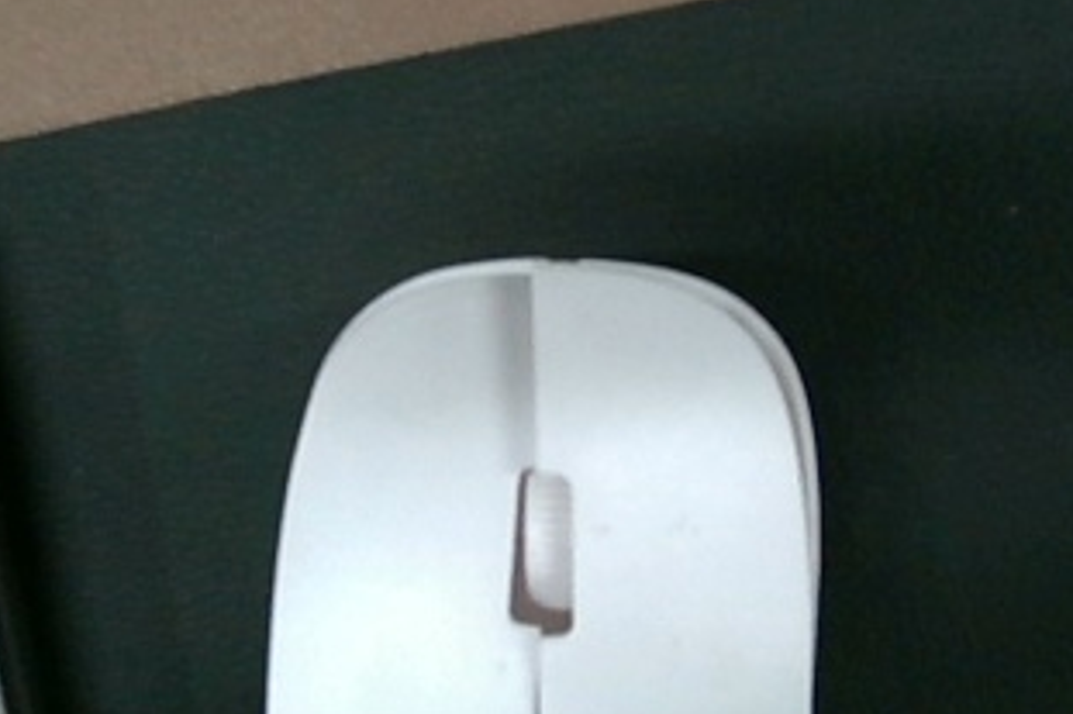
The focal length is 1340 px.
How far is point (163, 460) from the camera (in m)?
0.173
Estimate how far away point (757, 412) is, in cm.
13.4
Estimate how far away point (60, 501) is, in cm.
17.4
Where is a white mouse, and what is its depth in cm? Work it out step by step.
Pixel: (543, 577)
Endpoints: (267, 701), (812, 701)
Size in pixels = 812 - 267 = 545 px
True size ≈ 5.4 cm
Distance = focal length × true size / size in pixels = 1340 × 5.4 / 545 = 13.3 cm
